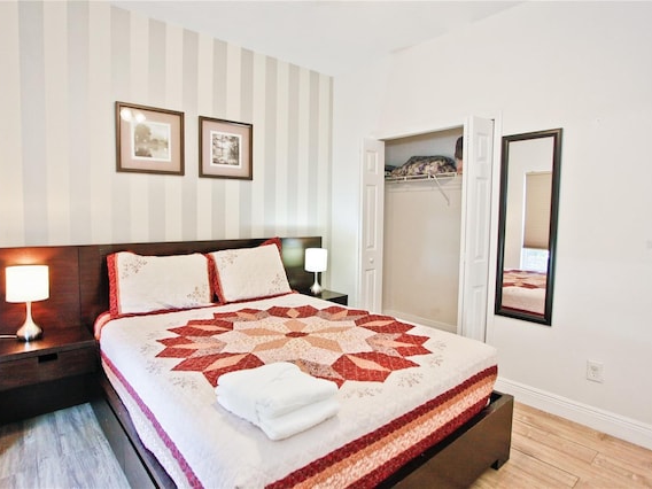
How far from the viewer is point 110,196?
277cm

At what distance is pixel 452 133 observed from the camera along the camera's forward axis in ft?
13.0

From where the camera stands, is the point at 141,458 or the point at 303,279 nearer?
the point at 141,458

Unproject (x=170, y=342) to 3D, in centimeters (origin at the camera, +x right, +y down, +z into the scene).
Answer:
(-77, 49, 195)

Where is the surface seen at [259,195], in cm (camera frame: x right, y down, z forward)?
(-60, -44, 359)

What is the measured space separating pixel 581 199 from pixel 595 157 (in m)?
0.25

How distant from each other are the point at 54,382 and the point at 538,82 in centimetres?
373

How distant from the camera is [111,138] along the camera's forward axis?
2.77 metres

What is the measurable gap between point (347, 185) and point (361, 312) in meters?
1.75

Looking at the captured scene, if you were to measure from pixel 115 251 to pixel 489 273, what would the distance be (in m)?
2.68

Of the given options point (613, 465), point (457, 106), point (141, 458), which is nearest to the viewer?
point (141, 458)

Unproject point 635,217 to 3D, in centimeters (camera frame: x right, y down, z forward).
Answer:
(175, -15, 227)

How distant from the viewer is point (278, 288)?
3.12 m

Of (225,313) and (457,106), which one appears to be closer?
(225,313)

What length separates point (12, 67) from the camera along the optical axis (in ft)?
7.75

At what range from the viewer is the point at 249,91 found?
3461mm

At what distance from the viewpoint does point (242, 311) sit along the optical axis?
8.52ft

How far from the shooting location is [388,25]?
3.02 metres

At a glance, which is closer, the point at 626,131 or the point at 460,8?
the point at 626,131

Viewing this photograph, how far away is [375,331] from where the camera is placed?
220 centimetres

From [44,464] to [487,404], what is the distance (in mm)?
2249

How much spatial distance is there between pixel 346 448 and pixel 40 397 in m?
2.25

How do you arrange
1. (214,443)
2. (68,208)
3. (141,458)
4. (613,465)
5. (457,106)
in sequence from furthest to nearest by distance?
(457,106), (68,208), (613,465), (141,458), (214,443)
